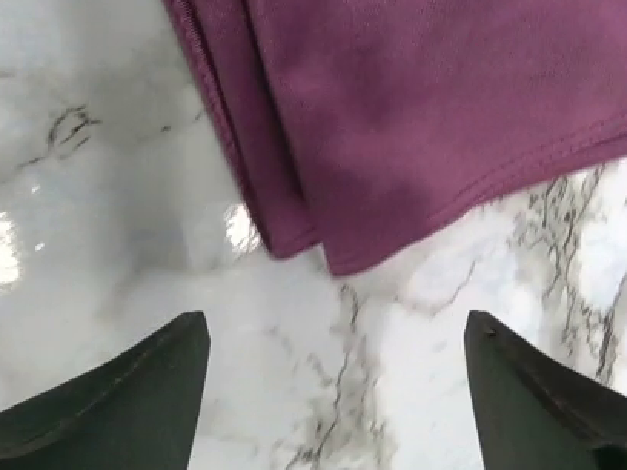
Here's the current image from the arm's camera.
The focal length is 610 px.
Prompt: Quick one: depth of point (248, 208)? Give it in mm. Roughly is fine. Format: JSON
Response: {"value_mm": 161}

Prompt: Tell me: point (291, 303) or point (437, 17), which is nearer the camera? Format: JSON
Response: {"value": "point (437, 17)"}

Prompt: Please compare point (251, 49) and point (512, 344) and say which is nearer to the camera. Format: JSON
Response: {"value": "point (512, 344)"}

